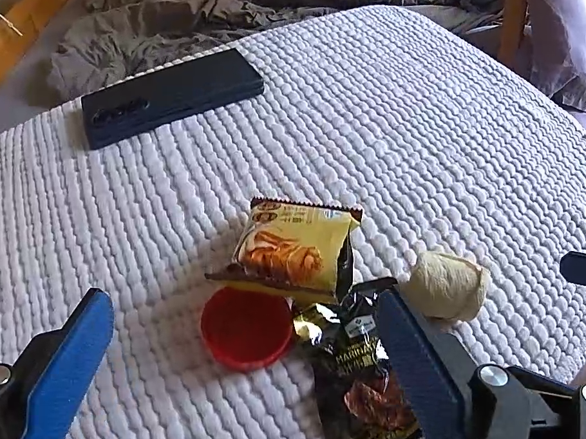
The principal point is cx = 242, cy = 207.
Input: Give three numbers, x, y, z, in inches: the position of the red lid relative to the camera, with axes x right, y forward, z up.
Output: 0.1, 7.6, -2.7
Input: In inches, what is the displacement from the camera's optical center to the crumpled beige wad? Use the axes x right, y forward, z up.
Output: 4.0, 7.0, -1.7
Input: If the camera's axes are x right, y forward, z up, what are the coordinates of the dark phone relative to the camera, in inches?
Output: -2.3, 12.7, 3.4
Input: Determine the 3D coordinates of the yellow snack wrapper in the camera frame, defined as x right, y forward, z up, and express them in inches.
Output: 1.0, 7.2, -1.0
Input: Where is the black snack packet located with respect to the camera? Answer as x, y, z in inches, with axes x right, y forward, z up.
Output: 2.4, 6.8, -3.7
